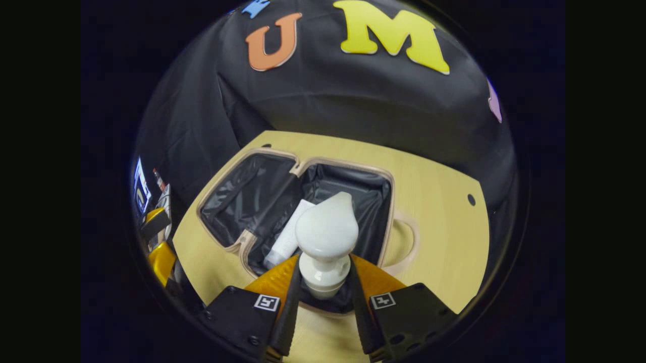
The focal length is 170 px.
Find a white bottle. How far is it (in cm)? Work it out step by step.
Position in the image: (326, 225)
Endpoints: (301, 249), (355, 243)
Size in pixels = √((355 - 301)² + (249 - 243)²) = 54 px
True size ≈ 2.9 cm
Depth = focal length × true size / size in pixels = 170 × 2.9 / 54 = 9.1 cm
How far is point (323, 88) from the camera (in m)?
0.418
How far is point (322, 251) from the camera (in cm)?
7.9
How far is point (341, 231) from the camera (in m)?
0.086
